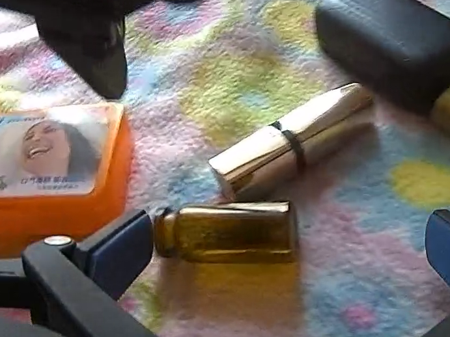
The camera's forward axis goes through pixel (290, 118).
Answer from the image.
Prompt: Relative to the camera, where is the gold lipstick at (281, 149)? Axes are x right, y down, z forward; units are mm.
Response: -4, 19, 186

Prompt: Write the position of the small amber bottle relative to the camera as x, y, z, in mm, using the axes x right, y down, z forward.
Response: -15, 45, 162

